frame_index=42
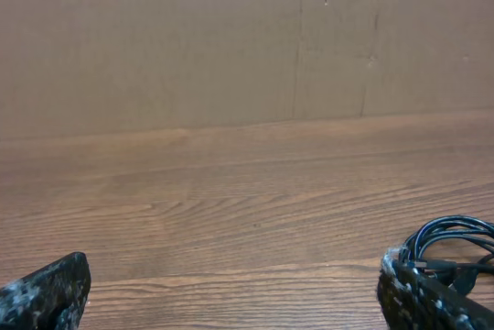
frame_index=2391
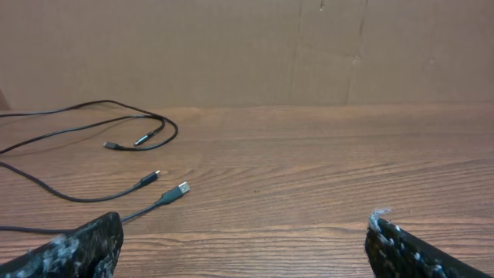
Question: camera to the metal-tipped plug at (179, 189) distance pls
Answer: 34.2 centimetres

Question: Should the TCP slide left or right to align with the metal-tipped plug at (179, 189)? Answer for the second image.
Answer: left

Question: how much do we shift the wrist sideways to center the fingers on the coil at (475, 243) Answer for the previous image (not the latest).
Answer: 25.4 centimetres right

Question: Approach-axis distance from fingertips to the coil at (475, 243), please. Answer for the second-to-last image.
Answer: 17.6 centimetres

